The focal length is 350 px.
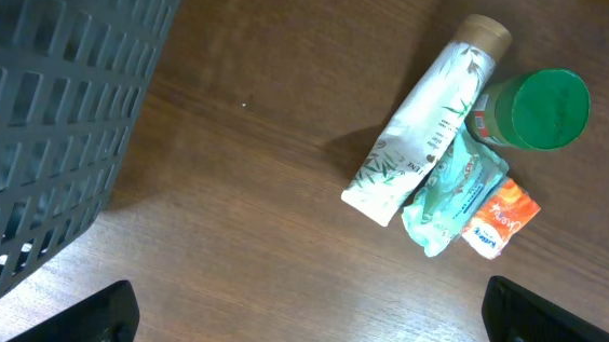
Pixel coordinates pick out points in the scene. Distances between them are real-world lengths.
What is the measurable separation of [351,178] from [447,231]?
107mm

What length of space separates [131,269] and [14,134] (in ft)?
0.82

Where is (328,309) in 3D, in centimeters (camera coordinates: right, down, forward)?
(2.7, 15.4, 38.9)

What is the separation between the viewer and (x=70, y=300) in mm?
382

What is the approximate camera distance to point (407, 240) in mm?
378

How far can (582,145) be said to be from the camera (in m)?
0.36

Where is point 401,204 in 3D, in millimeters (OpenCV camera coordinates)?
(93, 32, 334)

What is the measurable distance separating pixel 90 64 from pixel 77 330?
0.602 feet

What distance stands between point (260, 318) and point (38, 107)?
30.1 cm

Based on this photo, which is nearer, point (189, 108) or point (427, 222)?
point (427, 222)

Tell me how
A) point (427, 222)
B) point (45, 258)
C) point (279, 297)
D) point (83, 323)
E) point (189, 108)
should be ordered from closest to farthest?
point (83, 323), point (45, 258), point (427, 222), point (189, 108), point (279, 297)

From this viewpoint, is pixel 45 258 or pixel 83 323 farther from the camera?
pixel 45 258

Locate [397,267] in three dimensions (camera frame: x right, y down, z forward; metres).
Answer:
(0.103, 0.106, 0.383)

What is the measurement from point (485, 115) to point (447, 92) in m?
0.04

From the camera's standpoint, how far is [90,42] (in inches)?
7.81

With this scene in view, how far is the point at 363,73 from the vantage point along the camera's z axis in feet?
1.16

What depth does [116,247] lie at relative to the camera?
1.230 feet

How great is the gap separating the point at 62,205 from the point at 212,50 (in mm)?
192

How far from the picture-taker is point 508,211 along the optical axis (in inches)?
13.61

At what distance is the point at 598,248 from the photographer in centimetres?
38.2

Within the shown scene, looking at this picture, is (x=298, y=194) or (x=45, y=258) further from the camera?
(x=298, y=194)

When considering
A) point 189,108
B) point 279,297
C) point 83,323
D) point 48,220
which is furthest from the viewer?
point 279,297

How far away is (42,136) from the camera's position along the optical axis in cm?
19.1
